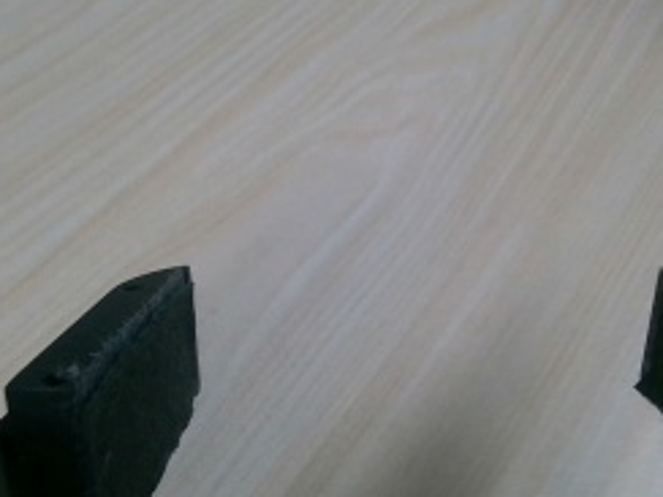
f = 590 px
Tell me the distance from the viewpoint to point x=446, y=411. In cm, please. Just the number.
14.4

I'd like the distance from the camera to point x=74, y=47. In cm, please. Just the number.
21.9

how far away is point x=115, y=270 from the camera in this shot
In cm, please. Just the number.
17.0

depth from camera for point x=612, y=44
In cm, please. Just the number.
21.0

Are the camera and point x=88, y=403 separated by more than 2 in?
Yes

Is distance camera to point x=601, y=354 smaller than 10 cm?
No

